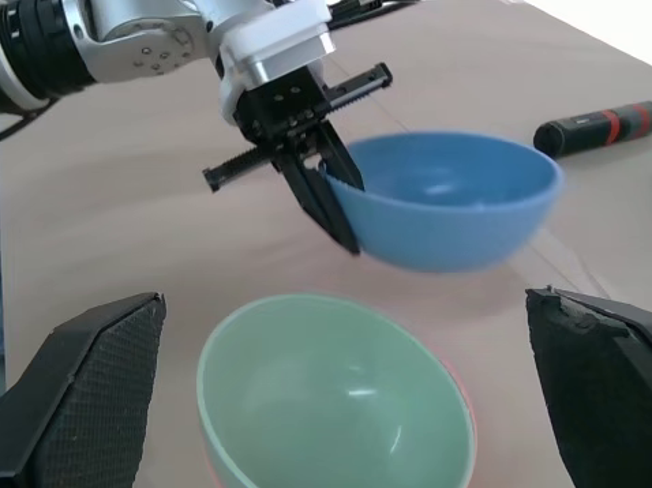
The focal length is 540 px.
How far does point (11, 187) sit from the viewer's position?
447mm

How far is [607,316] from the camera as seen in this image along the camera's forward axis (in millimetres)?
80

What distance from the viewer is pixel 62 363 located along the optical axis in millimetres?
67

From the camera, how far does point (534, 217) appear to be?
12.44 inches

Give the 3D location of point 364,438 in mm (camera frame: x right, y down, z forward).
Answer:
(20, 103, 284)

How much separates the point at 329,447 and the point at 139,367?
0.708ft

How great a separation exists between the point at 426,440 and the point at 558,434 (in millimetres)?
190

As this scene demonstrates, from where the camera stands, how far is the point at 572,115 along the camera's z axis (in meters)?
0.62

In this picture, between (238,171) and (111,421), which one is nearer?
(111,421)

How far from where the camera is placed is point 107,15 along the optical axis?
29.7 centimetres

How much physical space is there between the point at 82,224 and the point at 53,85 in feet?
0.45

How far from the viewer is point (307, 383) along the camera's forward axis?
29.6 centimetres

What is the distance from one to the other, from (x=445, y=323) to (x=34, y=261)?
301 millimetres

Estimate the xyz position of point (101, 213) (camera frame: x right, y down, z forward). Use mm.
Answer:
(-184, -25, 433)

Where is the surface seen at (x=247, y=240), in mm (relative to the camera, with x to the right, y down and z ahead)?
(-61, -2, 414)

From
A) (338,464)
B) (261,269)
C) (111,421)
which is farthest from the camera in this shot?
(261,269)

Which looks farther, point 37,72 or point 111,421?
point 37,72

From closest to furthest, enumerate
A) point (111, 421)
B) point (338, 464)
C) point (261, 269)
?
point (111, 421) < point (338, 464) < point (261, 269)

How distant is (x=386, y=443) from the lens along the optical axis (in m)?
0.28

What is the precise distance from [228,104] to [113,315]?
9.46 inches

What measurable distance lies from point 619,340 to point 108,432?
0.232 feet

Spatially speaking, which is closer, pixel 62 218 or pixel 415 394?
pixel 415 394

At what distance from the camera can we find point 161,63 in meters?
0.32
